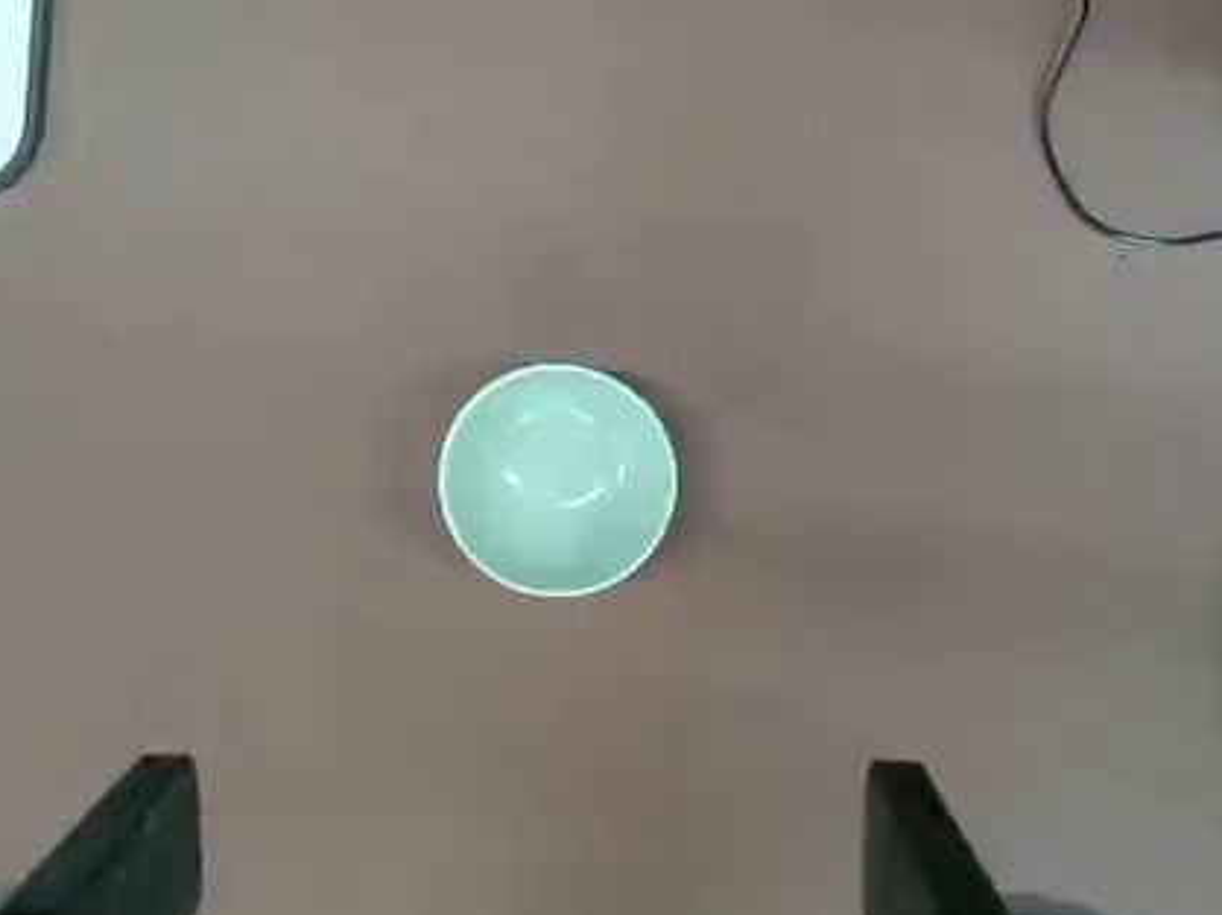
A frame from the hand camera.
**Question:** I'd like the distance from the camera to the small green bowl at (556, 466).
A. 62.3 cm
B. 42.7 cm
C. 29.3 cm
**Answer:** A

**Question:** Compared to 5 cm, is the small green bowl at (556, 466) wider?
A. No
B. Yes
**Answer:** B

